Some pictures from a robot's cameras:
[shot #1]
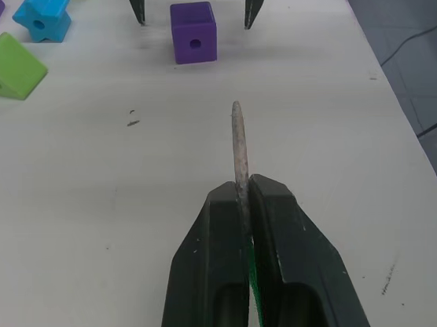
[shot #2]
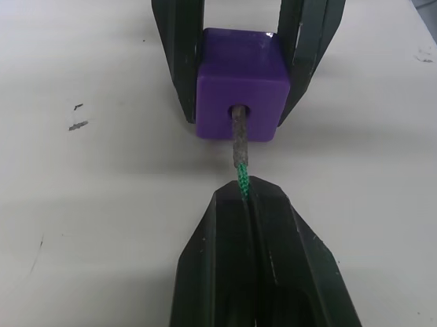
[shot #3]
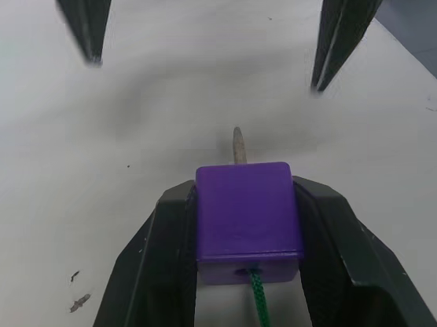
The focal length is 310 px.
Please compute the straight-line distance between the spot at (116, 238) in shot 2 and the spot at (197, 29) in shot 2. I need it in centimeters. 7.0 centimetres
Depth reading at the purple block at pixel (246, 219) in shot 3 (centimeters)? 8.2 centimetres
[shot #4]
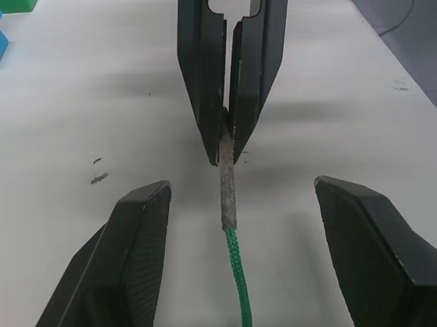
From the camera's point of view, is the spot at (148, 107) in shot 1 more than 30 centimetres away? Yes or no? no
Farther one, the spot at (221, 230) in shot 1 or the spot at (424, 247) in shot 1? the spot at (424, 247) in shot 1
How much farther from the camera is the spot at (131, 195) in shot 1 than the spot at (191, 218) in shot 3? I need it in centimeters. 8.0 centimetres
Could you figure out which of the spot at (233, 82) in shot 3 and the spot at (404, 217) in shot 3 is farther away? the spot at (233, 82) in shot 3
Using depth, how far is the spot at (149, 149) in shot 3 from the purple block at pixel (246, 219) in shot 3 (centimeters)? 6.4 centimetres
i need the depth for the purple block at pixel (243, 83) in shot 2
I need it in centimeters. 9.3 centimetres
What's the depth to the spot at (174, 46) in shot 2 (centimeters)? 9.5 centimetres
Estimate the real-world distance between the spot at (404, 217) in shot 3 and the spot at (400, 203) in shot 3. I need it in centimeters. 0.5 centimetres
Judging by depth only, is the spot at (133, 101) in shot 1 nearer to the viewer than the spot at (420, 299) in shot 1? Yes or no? no
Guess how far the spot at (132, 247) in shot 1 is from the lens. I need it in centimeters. 14.3 centimetres
